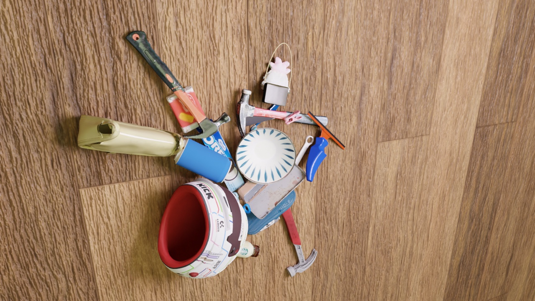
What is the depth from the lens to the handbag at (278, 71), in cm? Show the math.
Opposite edges: (281, 42), (272, 108)
Physical span across the line of sight: about 19.2 cm
Span in pixels = sqrt((281 - 272)^2 + (108 - 42)^2) = 67 px
Focal length: about 380 px
Depth = focal length * physical span / span in pixels = 380 * 19.2 / 67 = 108.9 cm
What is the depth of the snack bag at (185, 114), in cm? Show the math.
Opposite edges: (174, 93), (192, 130)
Physical span across the line of sight: about 11.6 cm
Span in pixels = sqrt((192 - 174)^2 + (130 - 93)^2) = 41 px
Depth = focal length * physical span / span in pixels = 380 * 11.6 / 41 = 107.5 cm
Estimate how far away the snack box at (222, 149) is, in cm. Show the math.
Opposite edges: (210, 136), (237, 189)
Physical span across the line of sight: about 18.1 cm
Span in pixels = sqrt((237 - 210)^2 + (189 - 136)^2) = 59 px
Depth = focal length * physical span / span in pixels = 380 * 18.1 / 59 = 116.6 cm
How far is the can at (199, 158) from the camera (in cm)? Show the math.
Opposite edges: (181, 150), (227, 173)
Physical span across the line of sight: about 14.4 cm
Span in pixels = sqrt((227 - 181)^2 + (173 - 150)^2) = 51 px
Depth = focal length * physical span / span in pixels = 380 * 14.4 / 51 = 107.3 cm
